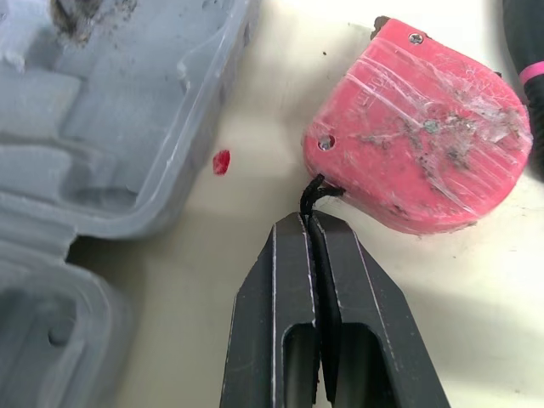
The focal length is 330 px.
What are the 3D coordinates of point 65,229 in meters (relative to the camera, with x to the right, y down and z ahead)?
(-0.054, 0.006, 0.087)

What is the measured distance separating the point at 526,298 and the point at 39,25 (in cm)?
18.0

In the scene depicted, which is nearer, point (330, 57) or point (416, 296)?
point (416, 296)

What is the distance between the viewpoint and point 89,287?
80 mm

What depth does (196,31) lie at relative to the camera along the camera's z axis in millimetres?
119

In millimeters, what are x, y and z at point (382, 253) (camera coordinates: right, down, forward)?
(31, 14, 94)

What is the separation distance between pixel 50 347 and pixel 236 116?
8.4cm

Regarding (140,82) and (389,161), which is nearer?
(389,161)

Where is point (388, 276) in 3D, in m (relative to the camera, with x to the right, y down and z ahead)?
(0.024, 0.015, 0.069)

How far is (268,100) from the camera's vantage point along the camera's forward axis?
0.111 meters

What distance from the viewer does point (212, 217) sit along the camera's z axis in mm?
100

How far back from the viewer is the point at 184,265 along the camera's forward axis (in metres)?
0.095

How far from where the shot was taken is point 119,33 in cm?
12.1

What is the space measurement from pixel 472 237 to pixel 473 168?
2.1 centimetres

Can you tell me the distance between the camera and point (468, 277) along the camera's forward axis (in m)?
0.093

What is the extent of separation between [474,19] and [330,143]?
81mm

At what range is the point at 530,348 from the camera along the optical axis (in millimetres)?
87

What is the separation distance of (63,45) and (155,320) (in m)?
0.102

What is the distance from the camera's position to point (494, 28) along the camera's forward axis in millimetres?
117

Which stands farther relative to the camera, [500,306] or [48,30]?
[48,30]
